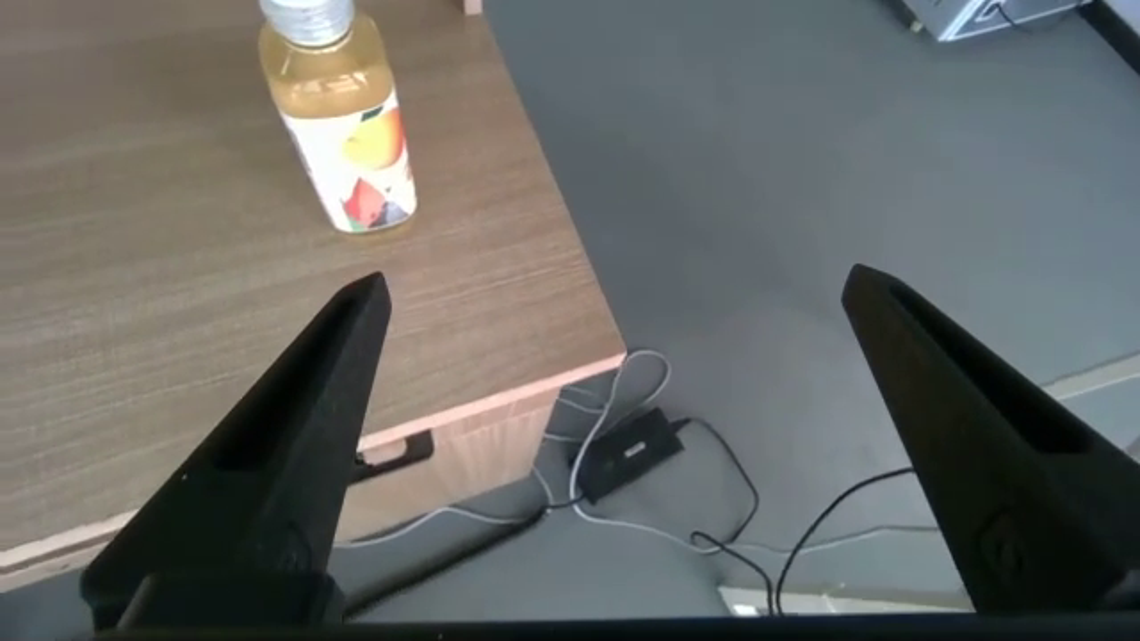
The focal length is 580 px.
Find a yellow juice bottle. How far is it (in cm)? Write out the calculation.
Location: (342, 134)
Edges: (285, 126), (396, 91)
Span in the image = √((396 − 285)² + (126 − 91)²) = 116 px
Actual span ≈ 5.9 cm
Depth = focal length × actual span / span in the image = 580 × 5.9 / 116 = 29.5 cm
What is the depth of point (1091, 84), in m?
1.742
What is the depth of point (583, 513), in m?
1.073
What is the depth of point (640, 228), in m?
1.341
